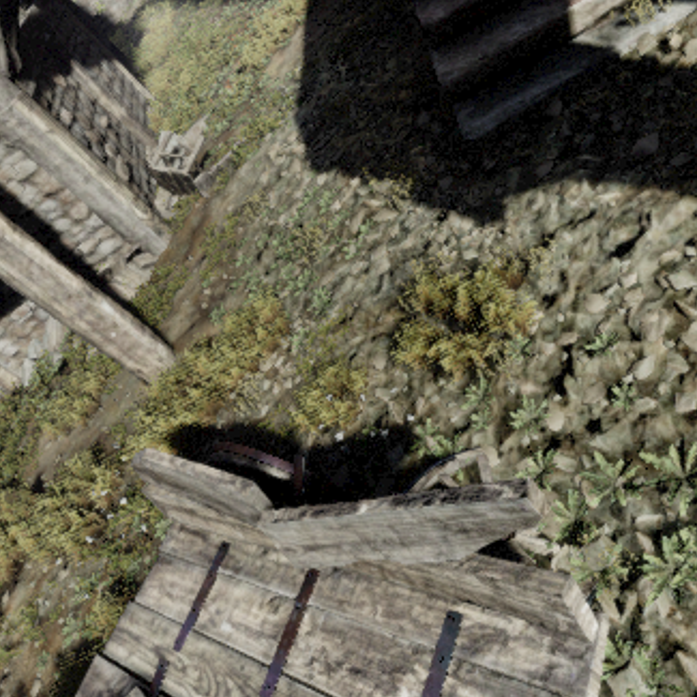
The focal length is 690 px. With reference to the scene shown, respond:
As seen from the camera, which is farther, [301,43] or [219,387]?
[301,43]

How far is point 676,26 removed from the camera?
4.89 m

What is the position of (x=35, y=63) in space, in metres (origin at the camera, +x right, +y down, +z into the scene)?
(-3.84, -3.55, 8.41)

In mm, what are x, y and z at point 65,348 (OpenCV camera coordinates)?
(-3505, -63, 8924)

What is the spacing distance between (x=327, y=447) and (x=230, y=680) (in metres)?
1.78

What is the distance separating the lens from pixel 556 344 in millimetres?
4289

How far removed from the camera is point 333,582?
3.58 m

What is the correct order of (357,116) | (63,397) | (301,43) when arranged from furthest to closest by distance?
(301,43)
(63,397)
(357,116)

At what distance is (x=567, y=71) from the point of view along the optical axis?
5.32 meters

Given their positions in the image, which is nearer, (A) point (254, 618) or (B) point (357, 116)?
(A) point (254, 618)

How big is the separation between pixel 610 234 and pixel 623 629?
240cm

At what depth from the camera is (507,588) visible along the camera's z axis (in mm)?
2645

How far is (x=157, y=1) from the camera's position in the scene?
645 inches

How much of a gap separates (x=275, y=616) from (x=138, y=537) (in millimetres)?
2713

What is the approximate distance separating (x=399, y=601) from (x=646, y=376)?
1842mm

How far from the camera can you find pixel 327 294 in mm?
6029

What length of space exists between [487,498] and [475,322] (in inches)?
100.0

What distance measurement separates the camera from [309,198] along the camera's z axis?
706 cm

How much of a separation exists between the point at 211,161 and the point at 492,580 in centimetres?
780

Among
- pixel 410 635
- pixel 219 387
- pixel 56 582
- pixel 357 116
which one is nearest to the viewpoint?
pixel 410 635

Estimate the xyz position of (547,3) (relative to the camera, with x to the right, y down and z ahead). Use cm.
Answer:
(172, -298, 549)

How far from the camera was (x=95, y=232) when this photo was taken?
846 cm

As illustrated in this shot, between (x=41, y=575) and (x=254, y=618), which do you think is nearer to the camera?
(x=254, y=618)
